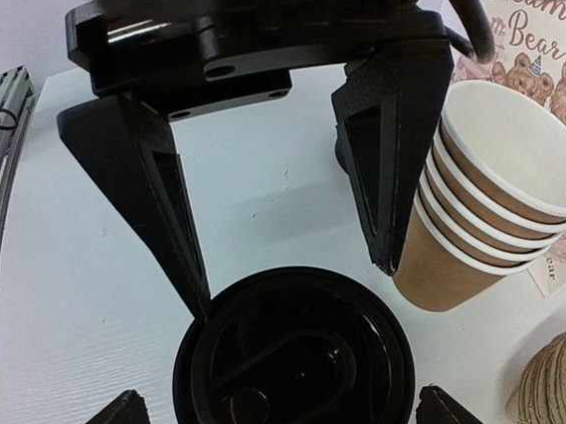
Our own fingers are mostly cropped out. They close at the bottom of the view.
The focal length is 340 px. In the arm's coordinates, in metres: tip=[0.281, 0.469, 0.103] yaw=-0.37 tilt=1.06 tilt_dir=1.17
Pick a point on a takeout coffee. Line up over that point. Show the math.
Takeout coffee: at (293, 365)
Spot straight below the gripper: (279, 412)
Gap right in the image: about 0.006 m
Gap up in the image: about 0.016 m
Image right, in the arm's axes = (cos(yaw), sin(yaw)) = (cos(-0.37), sin(-0.37)) = (0.932, -0.362)
Image up, in the arm's axes = (-sin(yaw), cos(yaw)) = (0.362, 0.932)
Move = gap right * image right + gap up * image up = 0.006 * (0.932, -0.362) + 0.016 * (0.362, 0.932) = (0.011, 0.013) m
New position = tip + move = (0.281, 0.469) + (0.011, 0.013) = (0.292, 0.482) m
Length of the move = sqrt(0.011^2 + 0.013^2) = 0.017 m
Lined up to begin with (within 0.02 m)? 0.017 < 0.02, so yes
